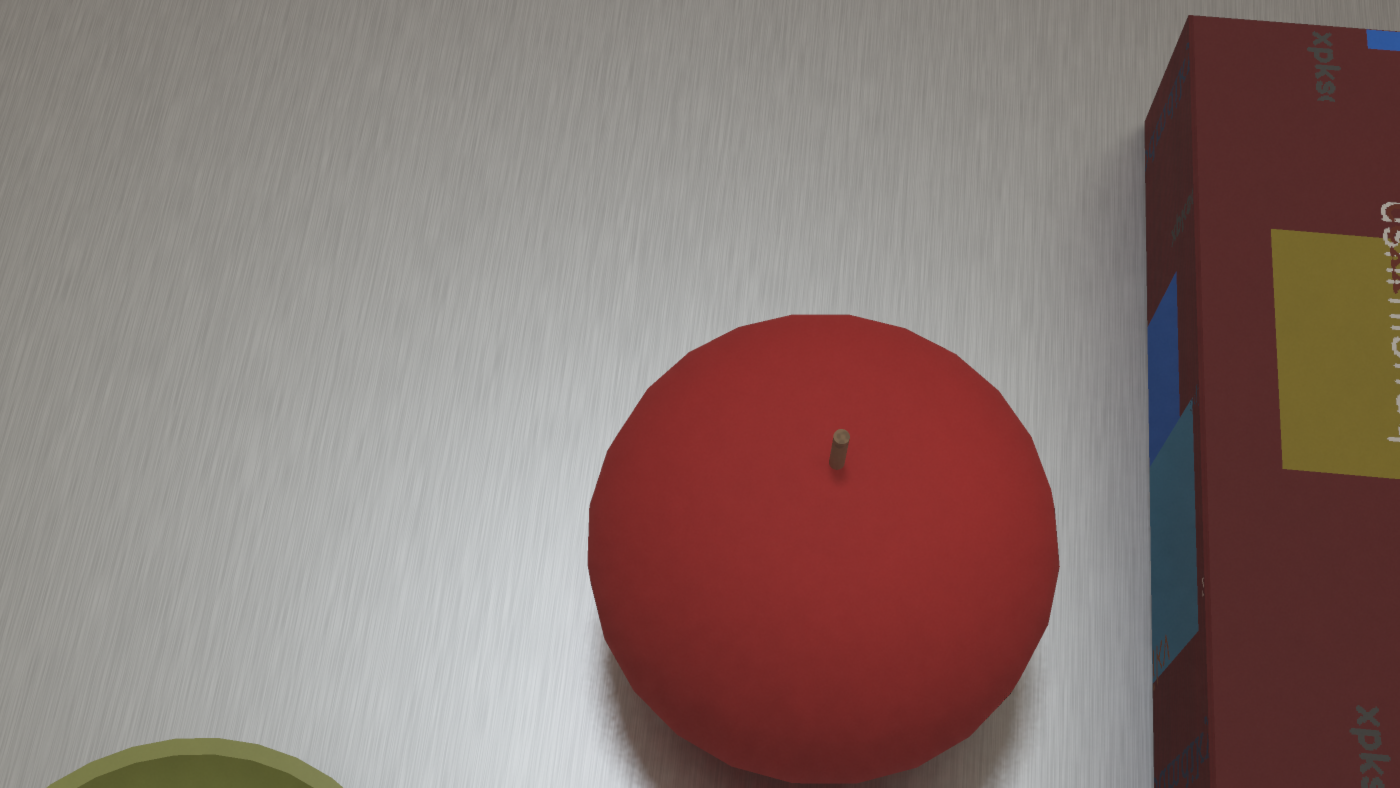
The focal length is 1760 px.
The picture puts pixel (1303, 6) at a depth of 409 millimeters.
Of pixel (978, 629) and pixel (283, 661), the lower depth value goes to pixel (978, 629).
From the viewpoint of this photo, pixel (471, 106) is 396 millimeters away.
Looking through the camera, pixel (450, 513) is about 355 millimeters away.
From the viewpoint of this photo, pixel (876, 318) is 374 millimeters away.
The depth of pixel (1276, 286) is 331 millimeters.
